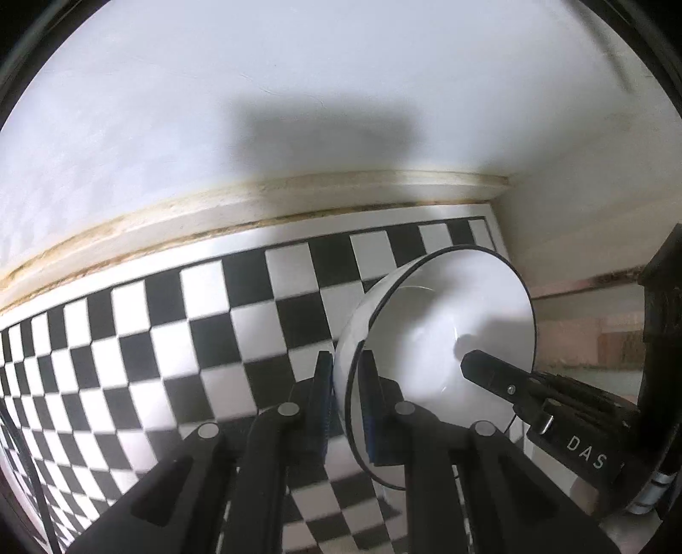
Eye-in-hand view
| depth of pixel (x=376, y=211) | 0.224 meters |
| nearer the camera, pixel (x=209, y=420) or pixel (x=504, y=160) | pixel (x=209, y=420) |
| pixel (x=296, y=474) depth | 0.177 meters |
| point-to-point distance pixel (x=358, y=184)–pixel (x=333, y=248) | 0.057 meters |
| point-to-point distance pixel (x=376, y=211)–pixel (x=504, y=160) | 0.167 meters |
